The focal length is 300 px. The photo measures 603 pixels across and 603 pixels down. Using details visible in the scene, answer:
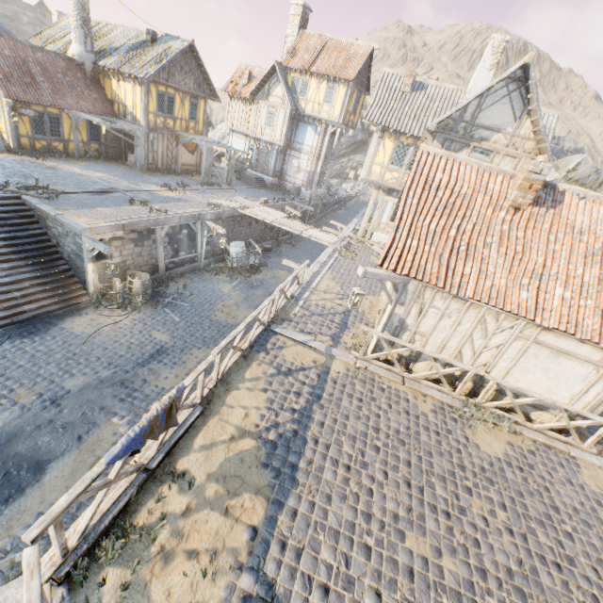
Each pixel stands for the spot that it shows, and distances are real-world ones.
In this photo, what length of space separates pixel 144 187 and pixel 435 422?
67.2 feet

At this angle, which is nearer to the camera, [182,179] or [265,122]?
[182,179]

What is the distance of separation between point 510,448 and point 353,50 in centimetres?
2976

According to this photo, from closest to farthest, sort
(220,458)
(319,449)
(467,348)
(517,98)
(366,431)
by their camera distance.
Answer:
1. (220,458)
2. (319,449)
3. (366,431)
4. (467,348)
5. (517,98)

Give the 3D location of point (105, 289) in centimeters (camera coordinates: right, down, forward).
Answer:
(-897, -54, 1384)

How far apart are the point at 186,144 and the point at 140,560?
89.5ft

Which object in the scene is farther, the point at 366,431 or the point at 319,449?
the point at 366,431

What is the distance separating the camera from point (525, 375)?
8.17m

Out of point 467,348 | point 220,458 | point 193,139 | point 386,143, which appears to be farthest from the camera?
point 193,139

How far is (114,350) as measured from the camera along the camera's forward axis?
1138 cm

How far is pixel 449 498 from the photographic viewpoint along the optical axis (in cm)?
602

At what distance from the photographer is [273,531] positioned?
4.75m

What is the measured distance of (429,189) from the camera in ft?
28.7

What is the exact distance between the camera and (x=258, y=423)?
20.9 ft

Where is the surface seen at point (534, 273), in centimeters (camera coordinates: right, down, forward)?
(607, -72, 784)

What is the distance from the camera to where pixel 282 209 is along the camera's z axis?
84.7 ft

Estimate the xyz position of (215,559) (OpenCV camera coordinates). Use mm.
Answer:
(-1222, 3652, 4273)

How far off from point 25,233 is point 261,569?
15386mm

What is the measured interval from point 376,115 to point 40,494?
2144 centimetres

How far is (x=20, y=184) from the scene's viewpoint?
14289mm

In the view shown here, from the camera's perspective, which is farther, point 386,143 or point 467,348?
point 386,143

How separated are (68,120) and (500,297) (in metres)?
26.5

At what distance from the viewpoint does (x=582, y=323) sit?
737 centimetres
